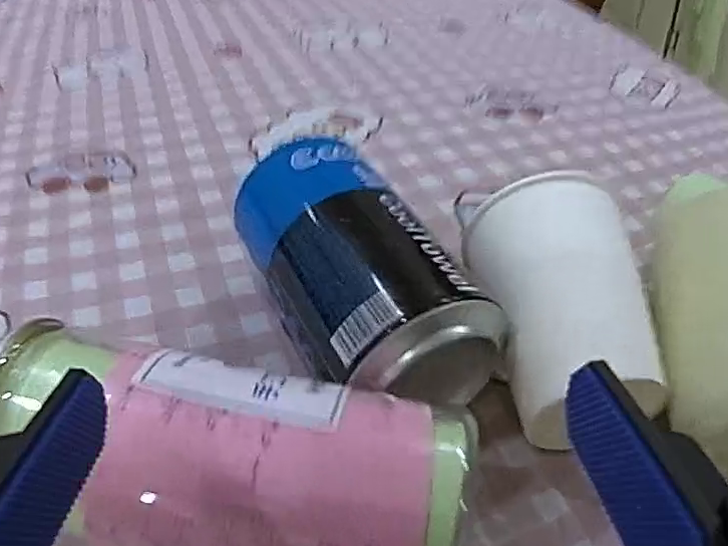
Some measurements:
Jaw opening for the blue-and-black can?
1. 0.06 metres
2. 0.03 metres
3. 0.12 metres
1. 0.06 metres
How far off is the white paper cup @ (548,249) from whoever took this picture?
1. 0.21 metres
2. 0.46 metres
1. 0.21 metres
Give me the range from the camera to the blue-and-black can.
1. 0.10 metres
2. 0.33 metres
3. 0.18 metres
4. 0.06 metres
3. 0.18 metres
